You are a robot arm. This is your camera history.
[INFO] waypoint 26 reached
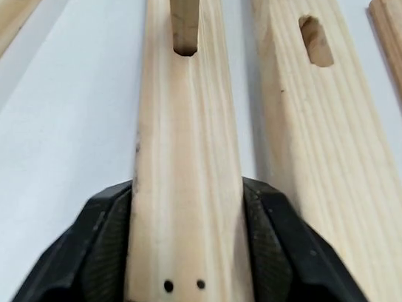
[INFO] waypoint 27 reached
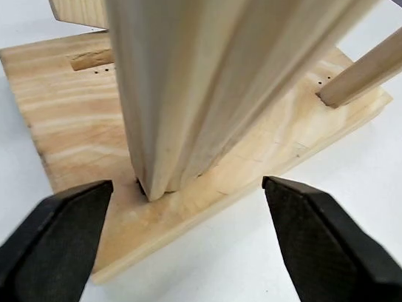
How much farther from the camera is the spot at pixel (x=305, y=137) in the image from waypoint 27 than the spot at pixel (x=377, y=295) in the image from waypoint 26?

8.6 centimetres

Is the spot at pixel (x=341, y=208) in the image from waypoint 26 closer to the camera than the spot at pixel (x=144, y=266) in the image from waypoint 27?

yep

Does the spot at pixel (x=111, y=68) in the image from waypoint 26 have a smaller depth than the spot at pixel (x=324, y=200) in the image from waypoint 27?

nope

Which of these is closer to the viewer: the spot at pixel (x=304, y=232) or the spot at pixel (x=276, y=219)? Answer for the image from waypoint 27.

the spot at pixel (x=304, y=232)

